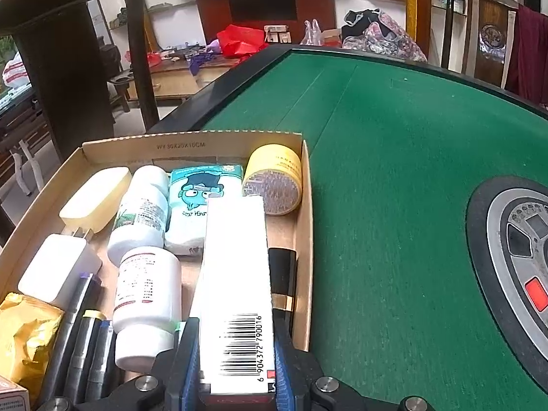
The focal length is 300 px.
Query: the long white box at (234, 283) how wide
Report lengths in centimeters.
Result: around 2.7 cm
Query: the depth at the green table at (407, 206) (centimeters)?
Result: around 19.8 cm
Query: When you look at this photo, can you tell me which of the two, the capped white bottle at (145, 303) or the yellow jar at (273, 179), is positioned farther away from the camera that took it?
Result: the yellow jar
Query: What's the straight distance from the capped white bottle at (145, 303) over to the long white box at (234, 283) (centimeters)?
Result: around 4.5 cm
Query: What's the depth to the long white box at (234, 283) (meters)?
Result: around 0.113 m
